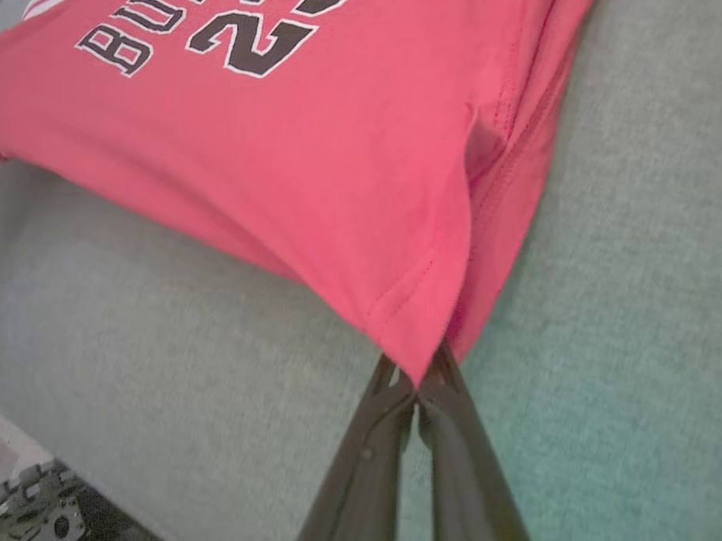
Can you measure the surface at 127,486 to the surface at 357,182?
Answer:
7.5 inches
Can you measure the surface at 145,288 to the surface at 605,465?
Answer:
8.8 inches
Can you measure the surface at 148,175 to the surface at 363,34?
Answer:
4.6 inches
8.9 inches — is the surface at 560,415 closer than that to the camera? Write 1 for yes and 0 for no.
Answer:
1
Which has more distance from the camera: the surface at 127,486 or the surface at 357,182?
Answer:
The surface at 127,486
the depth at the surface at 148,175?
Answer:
7.5 inches
